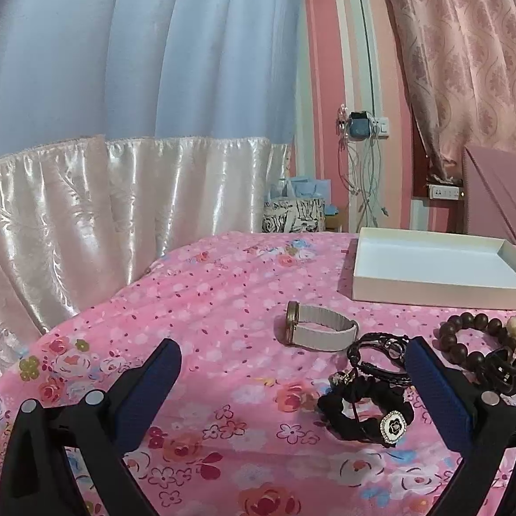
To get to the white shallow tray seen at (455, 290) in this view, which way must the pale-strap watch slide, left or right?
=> right
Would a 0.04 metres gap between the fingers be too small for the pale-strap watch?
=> Yes.
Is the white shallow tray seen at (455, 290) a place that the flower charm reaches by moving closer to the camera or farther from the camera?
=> farther
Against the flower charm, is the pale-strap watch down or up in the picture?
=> up
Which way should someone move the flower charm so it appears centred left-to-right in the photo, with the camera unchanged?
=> left
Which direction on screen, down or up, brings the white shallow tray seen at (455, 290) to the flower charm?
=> down
